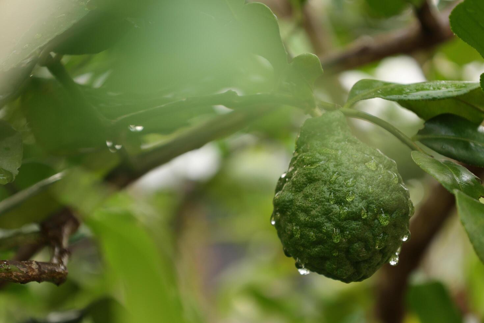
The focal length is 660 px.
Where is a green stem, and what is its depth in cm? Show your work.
Location: (382, 125)
Endpoints: (342, 108), (425, 152)
Apparent span = √((425 − 342)² + (152 − 108)²) = 94 px
True span ≈ 3.8 cm
Depth = focal length × true span ÷ apparent span = 660 × 3.8 ÷ 94 = 26.7 cm
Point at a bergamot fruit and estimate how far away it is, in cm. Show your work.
Location: (340, 203)
Endpoints: (319, 117), (359, 279)
Apparent span = √((359 − 319)² + (279 − 117)²) = 167 px
True span ≈ 6.5 cm
Depth = focal length × true span ÷ apparent span = 660 × 6.5 ÷ 167 = 25.7 cm
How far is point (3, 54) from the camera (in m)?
0.24
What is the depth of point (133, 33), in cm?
26.8
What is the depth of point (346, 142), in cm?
26.9
